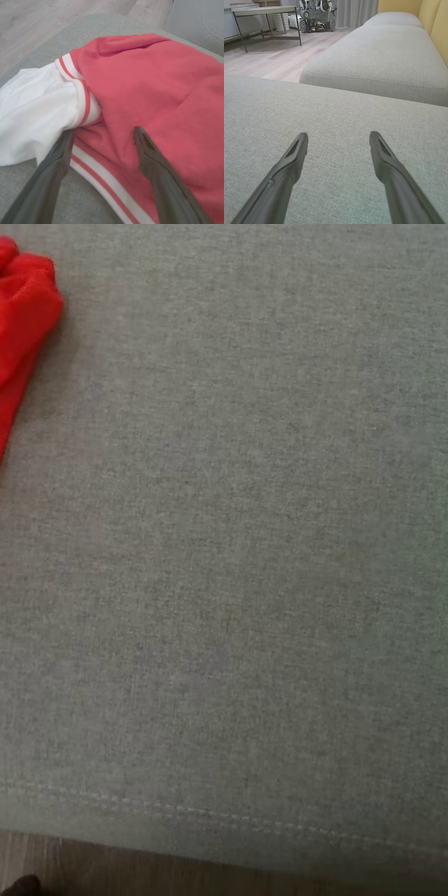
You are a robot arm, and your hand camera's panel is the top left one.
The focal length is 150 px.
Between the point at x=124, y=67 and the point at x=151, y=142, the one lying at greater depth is the point at x=124, y=67.
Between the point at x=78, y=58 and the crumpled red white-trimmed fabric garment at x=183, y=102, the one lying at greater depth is the point at x=78, y=58.
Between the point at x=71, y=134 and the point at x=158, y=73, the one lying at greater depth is the point at x=158, y=73.
